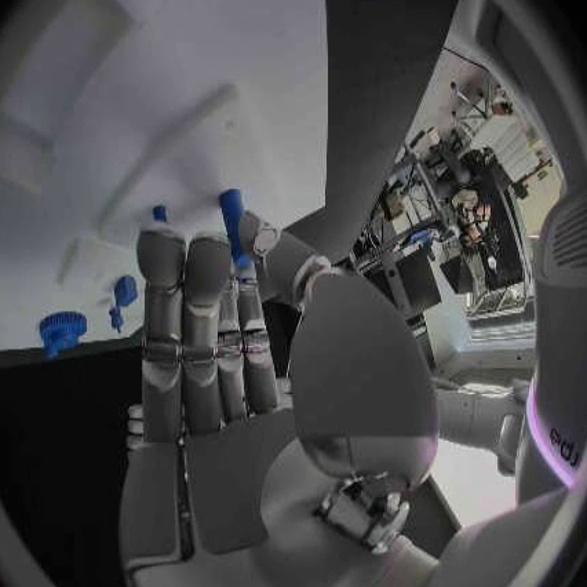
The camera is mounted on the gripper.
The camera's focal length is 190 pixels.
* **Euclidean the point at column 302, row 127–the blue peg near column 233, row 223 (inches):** 2.8
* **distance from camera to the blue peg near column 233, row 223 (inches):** 4.6
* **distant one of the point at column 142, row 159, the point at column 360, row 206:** point at column 360, row 206
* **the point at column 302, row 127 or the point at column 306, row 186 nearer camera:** point at column 302, row 127
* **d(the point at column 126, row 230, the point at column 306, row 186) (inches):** 6.3
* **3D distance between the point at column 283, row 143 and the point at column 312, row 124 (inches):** 0.9
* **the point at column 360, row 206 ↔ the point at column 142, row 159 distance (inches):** 11.4
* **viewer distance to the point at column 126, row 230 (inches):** 3.7
